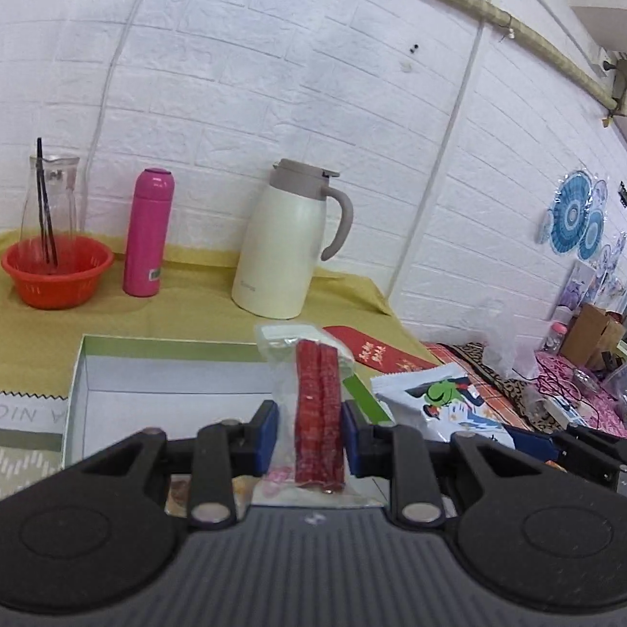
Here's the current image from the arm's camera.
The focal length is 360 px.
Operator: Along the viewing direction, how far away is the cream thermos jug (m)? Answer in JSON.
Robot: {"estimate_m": 0.556}
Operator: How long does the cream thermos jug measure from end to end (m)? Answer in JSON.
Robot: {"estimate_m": 0.265}
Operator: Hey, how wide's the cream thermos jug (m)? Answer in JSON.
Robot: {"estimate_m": 0.147}
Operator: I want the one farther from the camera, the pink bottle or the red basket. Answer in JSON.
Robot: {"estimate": "pink bottle"}
